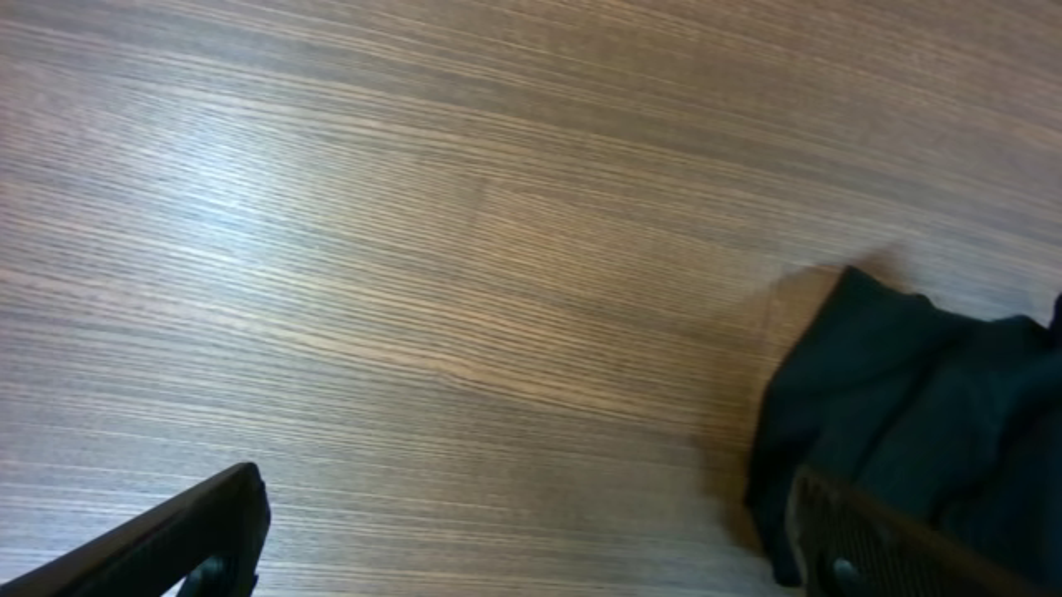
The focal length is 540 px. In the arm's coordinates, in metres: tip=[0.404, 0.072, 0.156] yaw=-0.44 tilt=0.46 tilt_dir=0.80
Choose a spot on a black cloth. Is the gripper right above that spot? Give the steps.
Black cloth: pixel (913, 398)
Where the gripper would land: (474, 362)
Gap right in the image ≈ 0.228 m
Gap up in the image ≈ -0.020 m
Image right, in the arm's axes = (cos(yaw), sin(yaw)) = (cos(-0.44), sin(-0.44)) = (0.905, -0.426)
Image up, in the arm's axes = (-sin(yaw), cos(yaw)) = (0.426, 0.905)
Move = gap right · image right + gap up · image up = 0.228 · (0.905, -0.426) + (-0.020) · (0.426, 0.905) = (0.198, -0.115) m
Target = tip + move = (0.404, 0.072) + (0.198, -0.115) = (0.602, -0.043) m
Length of the move = √(0.198² + (-0.115)²) = 0.229 m
Lined up (within 0.02 m)? 0.229 ≥ 0.02, so no
